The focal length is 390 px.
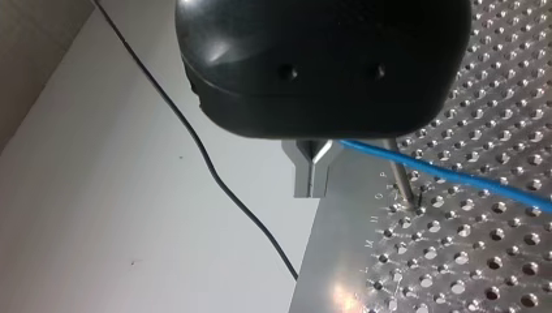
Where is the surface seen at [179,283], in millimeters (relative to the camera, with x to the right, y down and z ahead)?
(-303, 343, 1186)

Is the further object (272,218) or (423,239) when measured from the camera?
(272,218)

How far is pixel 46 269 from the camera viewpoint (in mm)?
1457

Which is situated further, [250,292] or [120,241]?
[120,241]

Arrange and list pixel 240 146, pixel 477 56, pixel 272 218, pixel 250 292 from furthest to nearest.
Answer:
pixel 240 146
pixel 272 218
pixel 250 292
pixel 477 56

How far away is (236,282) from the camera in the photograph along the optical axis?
1.111 metres

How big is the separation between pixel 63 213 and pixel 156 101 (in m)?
0.585

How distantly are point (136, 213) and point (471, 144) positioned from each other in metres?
1.295

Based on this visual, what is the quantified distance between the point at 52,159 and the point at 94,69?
543mm

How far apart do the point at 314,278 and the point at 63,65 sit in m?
2.396

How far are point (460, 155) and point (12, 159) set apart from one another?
2.209 m

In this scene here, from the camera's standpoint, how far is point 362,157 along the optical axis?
34.0 cm

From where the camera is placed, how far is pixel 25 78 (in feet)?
6.999

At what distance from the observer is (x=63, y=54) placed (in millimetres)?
2302

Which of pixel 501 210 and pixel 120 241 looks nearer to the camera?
pixel 501 210

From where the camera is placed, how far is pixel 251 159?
1.314 meters

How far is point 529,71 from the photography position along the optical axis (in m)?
0.317

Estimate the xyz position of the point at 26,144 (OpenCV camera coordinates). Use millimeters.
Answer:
(-1262, -123, 1974)

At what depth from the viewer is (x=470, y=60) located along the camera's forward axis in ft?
1.129

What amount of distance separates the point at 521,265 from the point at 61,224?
1.644m

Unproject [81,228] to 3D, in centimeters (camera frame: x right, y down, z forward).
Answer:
(-74.5, 22.4, 148.6)

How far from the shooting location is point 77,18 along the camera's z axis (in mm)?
2358

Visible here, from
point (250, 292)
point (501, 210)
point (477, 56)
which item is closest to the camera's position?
point (501, 210)
